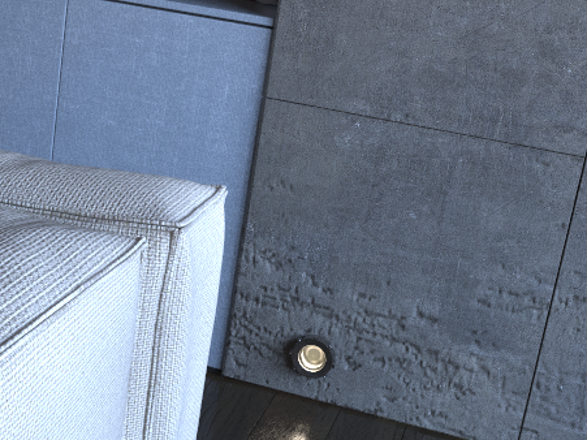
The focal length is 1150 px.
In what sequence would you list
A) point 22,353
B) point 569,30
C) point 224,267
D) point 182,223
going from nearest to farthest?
point 22,353 < point 182,223 < point 569,30 < point 224,267

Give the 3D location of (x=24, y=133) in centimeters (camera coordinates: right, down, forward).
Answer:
(-64, -20, 268)

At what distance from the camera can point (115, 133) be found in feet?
8.61

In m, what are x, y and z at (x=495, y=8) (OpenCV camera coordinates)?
(0.40, -0.42, 2.36)

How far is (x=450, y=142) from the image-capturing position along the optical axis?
245cm

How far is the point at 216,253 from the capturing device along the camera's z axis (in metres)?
1.80

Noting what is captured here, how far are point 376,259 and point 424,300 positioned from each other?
0.13m

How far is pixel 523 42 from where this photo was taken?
2368 millimetres

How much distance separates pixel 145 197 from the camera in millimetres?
1674

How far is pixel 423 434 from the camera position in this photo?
2.60 meters

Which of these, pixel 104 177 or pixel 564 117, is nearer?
pixel 104 177

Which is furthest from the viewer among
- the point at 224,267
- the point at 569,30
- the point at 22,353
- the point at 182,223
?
the point at 224,267

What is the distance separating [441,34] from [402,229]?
422 mm

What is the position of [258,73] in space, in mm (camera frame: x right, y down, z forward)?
(-77, -319, 2516)

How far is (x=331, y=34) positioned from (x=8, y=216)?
3.62 feet

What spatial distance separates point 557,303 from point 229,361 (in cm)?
74

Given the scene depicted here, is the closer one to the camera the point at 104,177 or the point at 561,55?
the point at 104,177

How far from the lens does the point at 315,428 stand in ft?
8.32

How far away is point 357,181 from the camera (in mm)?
2515

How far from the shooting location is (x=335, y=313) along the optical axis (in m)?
2.60

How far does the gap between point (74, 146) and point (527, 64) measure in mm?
1025

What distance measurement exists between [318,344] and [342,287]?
14cm
